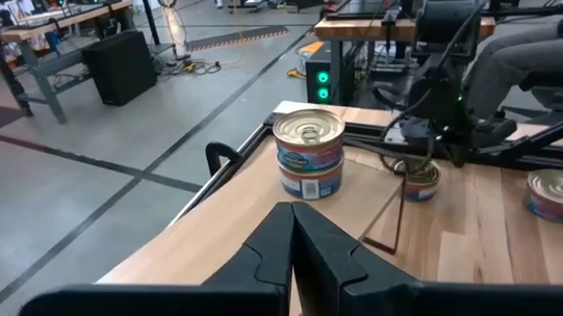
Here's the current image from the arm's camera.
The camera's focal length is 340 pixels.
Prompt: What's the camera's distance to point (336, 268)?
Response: approx. 64 millimetres

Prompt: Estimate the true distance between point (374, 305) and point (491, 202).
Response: approx. 654 millimetres

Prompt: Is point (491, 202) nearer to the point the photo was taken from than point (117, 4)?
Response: yes

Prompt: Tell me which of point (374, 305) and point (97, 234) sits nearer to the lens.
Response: point (374, 305)

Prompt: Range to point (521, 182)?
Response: approx. 629 millimetres

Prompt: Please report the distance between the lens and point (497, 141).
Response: approx. 497 millimetres

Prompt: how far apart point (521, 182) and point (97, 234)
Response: approx. 1891 millimetres

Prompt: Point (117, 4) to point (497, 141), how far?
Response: approx. 3728 millimetres

